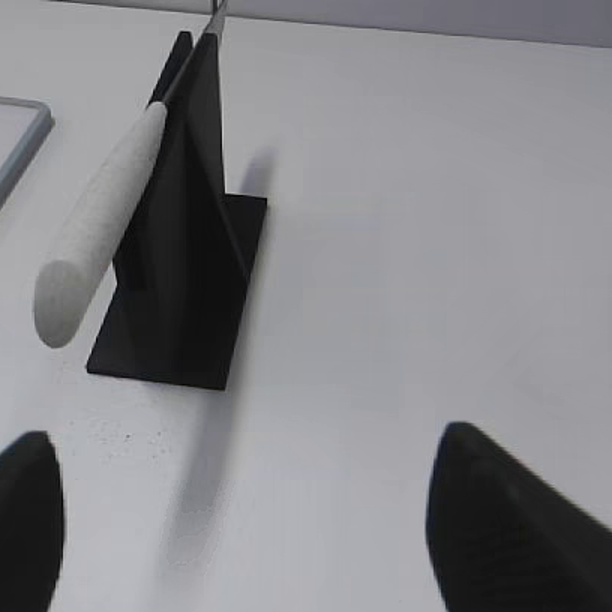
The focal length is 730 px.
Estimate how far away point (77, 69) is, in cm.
59.8
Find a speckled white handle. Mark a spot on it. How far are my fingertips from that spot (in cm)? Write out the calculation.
Where the fingertips would meet: at (251, 486), depth ≈ 12.1 cm
Speckled white handle: at (93, 231), depth ≈ 26.8 cm
Forward = object depth - fingertip depth = 26.8 - 12.1 = 14.7 cm
Right of the fingertips ≈ -5.9 cm
Down from the fingertips ≈ -6.2 cm
Distance = √(forward² + right² + down²) = √(14.7² + (-5.9)² + (-6.2)²) = 17.0 cm
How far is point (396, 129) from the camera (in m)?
0.553
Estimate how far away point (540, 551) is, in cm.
8.3
